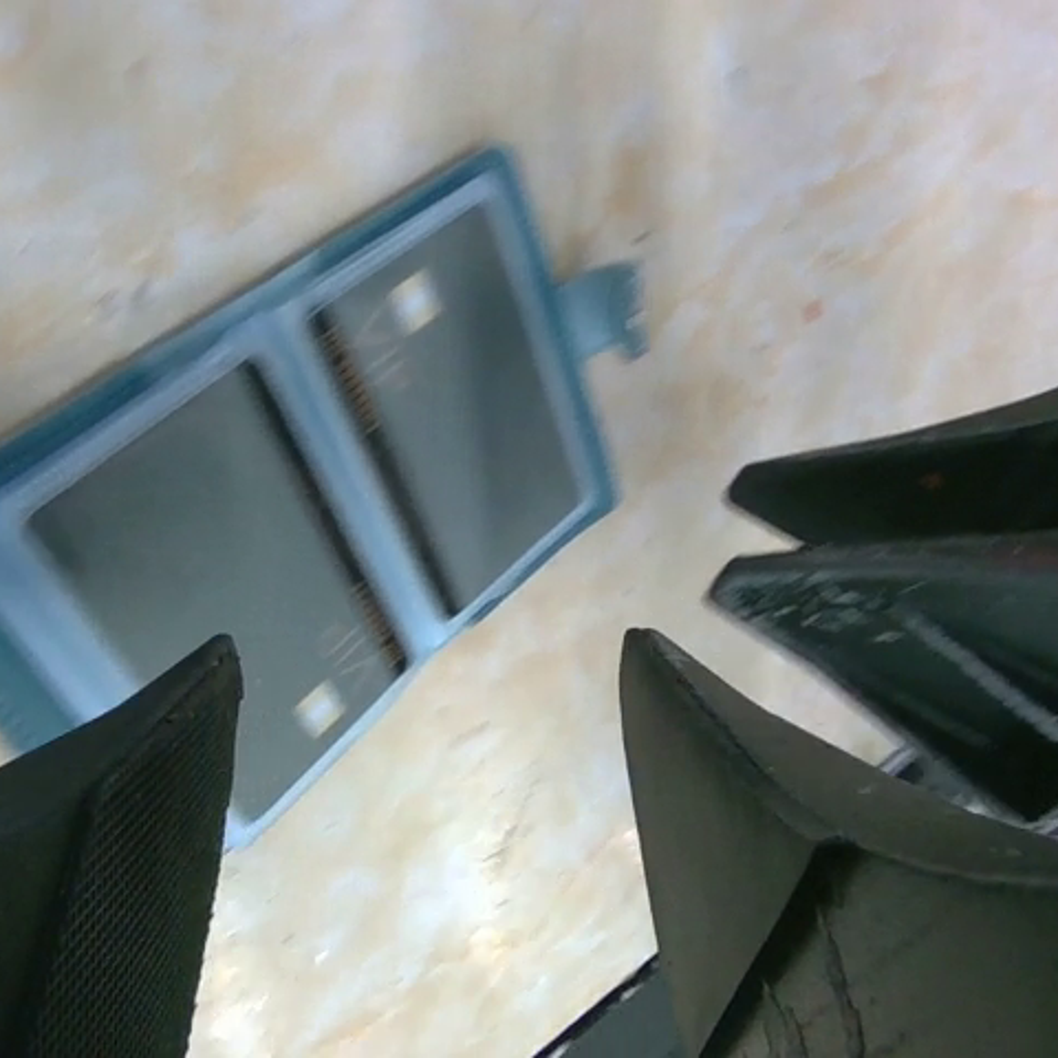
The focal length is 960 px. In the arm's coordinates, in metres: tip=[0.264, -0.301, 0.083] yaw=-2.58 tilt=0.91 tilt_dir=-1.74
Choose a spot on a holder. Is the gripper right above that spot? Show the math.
Holder: pixel (258, 486)
Going straight down, the gripper lands at: (263, 579)
Offset right in the picture ≈ 0.000 m
Offset up in the picture ≈ 0.019 m
Picture right, in the arm's axes = (cos(yaw), sin(yaw)) = (cos(-2.58), sin(-2.58)) = (-0.846, -0.533)
Picture up, in the arm's axes = (-sin(yaw), cos(yaw)) = (0.533, -0.846)
Move = offset right × picture right + offset up × picture up = 0.000 × (-0.846, -0.533) + 0.019 × (0.533, -0.846) = (0.010, -0.016) m
New position = tip + move = (0.264, -0.301) + (0.010, -0.016) = (0.274, -0.317) m
Length of the move = √(0.010² + (-0.016)²) = 0.019 m
Lined up (within 0.02 m)? 0.019 < 0.02, so yes
